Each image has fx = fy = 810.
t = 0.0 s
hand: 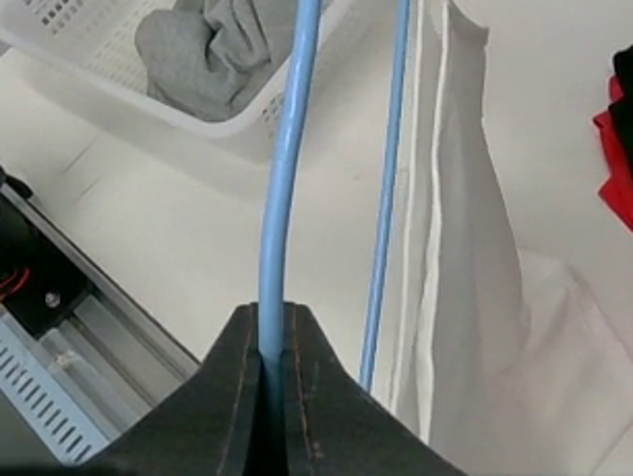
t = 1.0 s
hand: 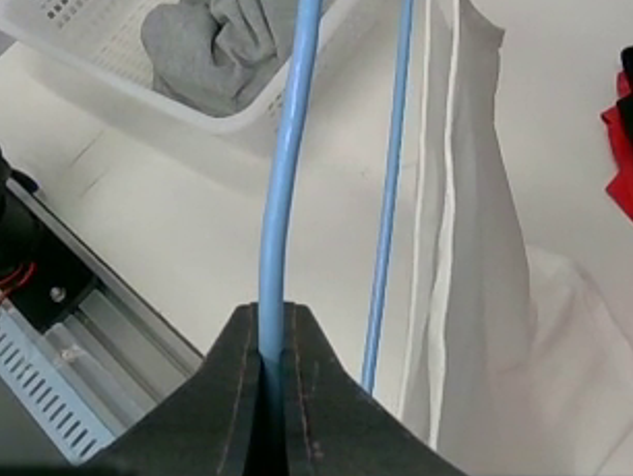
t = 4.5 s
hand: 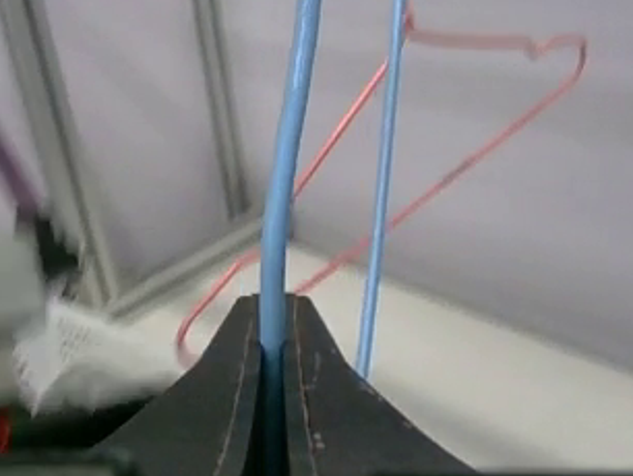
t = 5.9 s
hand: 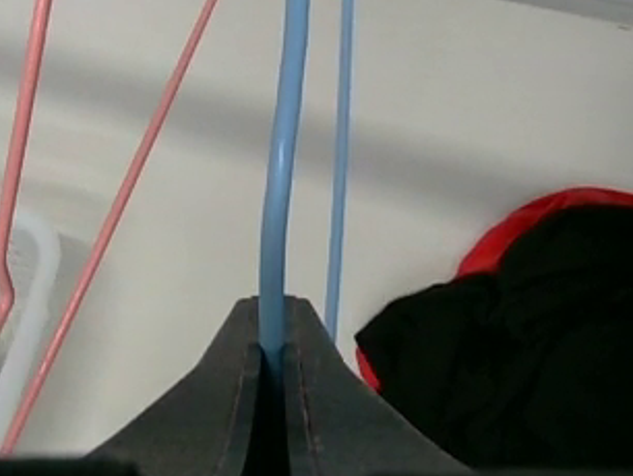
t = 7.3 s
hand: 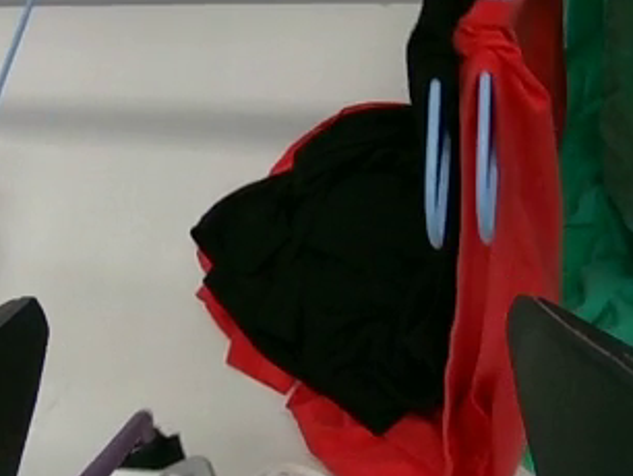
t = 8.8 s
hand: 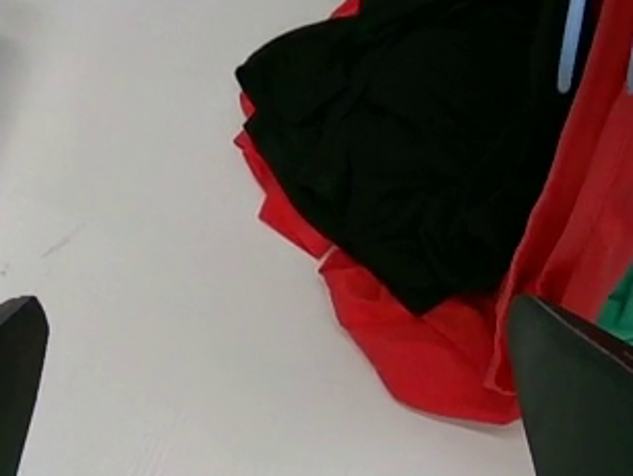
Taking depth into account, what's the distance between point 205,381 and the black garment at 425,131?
approx. 21.4 cm
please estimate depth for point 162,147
approx. 61.1 cm
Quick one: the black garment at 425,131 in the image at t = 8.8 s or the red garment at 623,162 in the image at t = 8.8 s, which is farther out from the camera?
the black garment
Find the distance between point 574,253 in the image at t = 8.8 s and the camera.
approx. 35.7 cm
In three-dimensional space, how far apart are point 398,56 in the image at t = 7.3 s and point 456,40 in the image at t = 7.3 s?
approx. 49.7 cm
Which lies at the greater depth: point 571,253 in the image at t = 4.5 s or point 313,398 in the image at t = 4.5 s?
point 571,253 in the image at t = 4.5 s
